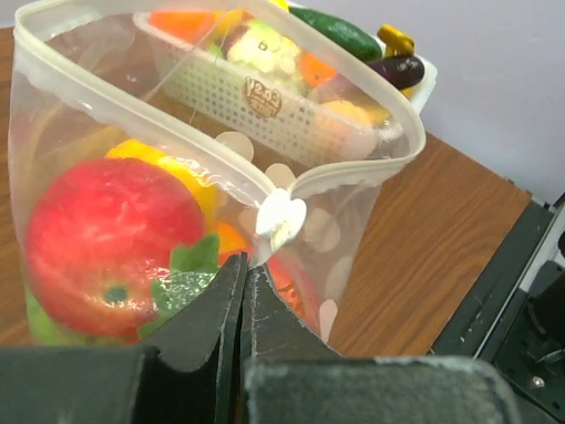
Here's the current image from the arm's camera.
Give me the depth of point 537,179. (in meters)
0.668
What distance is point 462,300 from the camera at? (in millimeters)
447
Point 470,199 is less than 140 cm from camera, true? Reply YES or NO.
YES.
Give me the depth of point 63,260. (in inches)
6.2
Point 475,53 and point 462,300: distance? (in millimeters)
400
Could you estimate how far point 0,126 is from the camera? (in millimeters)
460
